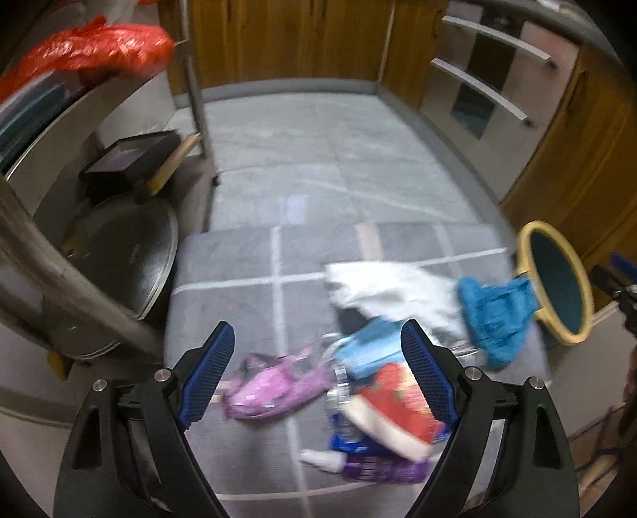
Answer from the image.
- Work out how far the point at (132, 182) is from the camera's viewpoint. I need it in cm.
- Estimated at 35.7 centimeters.
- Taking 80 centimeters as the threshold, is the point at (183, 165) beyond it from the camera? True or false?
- false
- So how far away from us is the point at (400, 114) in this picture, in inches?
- 41.6 inches from the camera.
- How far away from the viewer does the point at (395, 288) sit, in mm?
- 265 millimeters.
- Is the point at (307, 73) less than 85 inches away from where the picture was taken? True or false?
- true
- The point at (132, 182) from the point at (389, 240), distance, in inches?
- It comes to 18.6 inches.
